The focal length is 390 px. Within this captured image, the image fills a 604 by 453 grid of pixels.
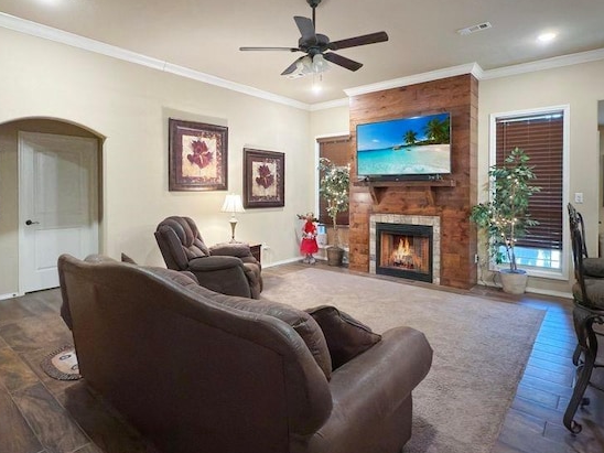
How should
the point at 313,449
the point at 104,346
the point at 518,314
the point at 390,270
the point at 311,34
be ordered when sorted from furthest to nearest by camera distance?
the point at 390,270, the point at 518,314, the point at 311,34, the point at 104,346, the point at 313,449

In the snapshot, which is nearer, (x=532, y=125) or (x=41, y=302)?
(x=41, y=302)

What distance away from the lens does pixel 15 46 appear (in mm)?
3728

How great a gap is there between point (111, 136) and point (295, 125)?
11.5 feet

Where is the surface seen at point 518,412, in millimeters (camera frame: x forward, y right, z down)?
(2322, 1280, 1106)

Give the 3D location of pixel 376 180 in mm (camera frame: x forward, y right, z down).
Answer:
(6105, 1141, -709)

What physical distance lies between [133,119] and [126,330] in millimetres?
3619

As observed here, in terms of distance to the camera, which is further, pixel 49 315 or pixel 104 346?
pixel 49 315

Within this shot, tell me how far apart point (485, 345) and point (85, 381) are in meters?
3.12

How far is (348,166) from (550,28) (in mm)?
3392

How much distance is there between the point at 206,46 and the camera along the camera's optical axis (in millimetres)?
4503

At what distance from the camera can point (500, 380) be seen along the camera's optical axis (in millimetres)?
2712

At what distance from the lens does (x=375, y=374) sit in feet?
4.75

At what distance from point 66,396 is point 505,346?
10.9 feet

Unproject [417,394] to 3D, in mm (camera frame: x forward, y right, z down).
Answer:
(2498, 737, 1078)

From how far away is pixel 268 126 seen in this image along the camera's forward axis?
6.61 m

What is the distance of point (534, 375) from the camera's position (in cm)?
281

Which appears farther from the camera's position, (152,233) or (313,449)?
(152,233)

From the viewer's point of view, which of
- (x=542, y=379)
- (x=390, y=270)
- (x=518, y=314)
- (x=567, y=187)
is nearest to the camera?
(x=542, y=379)

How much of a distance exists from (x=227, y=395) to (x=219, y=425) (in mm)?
175

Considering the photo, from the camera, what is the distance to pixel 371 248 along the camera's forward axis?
20.8 feet

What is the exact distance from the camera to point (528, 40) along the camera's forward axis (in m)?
4.44

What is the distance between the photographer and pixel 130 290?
168 centimetres
